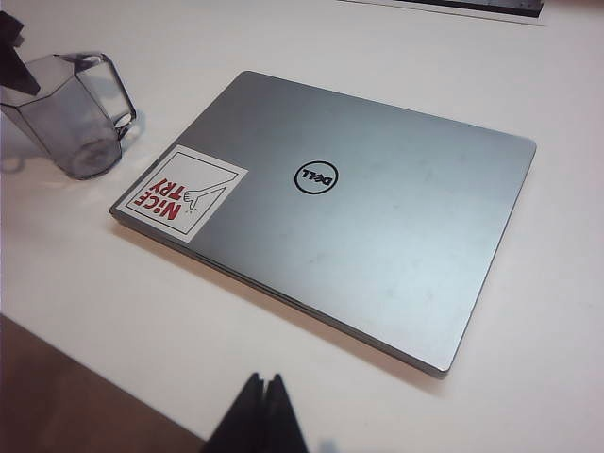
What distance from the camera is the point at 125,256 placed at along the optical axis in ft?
1.291

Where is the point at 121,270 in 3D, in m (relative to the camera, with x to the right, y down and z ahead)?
(-0.166, 0.040, 0.385)

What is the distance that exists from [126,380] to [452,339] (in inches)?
9.42

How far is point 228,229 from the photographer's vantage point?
0.370 m

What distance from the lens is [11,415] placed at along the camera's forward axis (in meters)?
0.320

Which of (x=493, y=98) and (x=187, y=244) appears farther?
(x=493, y=98)

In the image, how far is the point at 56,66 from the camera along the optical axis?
41.0 centimetres

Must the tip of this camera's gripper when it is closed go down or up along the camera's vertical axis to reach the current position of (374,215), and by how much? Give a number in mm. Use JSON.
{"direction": "up", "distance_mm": 45}

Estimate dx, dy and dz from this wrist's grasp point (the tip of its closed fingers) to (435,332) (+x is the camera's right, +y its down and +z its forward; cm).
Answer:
(9.7, 3.7, 19.9)

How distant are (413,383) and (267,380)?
10.3 cm

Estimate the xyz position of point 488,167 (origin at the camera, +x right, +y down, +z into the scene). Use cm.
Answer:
(15.6, -5.0, 37.1)

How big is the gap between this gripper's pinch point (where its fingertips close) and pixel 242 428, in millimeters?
13

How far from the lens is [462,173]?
1.218 ft

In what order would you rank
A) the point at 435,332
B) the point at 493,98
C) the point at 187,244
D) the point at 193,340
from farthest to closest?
the point at 493,98 > the point at 187,244 > the point at 193,340 > the point at 435,332

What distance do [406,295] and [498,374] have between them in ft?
0.257

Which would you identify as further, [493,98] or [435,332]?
[493,98]

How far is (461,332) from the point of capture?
11.51 inches

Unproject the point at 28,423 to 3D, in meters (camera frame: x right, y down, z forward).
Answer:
(-0.205, 0.146, 0.315)

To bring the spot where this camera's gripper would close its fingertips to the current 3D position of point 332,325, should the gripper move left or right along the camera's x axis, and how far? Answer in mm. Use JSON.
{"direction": "right", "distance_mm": 28}

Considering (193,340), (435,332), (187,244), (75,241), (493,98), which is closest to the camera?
(435,332)

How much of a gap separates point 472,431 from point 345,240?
0.518 feet

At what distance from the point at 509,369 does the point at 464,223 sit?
112 mm

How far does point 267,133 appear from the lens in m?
0.434

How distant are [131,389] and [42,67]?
311 millimetres

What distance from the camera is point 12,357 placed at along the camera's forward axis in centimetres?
34.8

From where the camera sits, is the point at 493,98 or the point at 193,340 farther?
the point at 493,98

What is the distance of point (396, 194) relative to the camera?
367mm
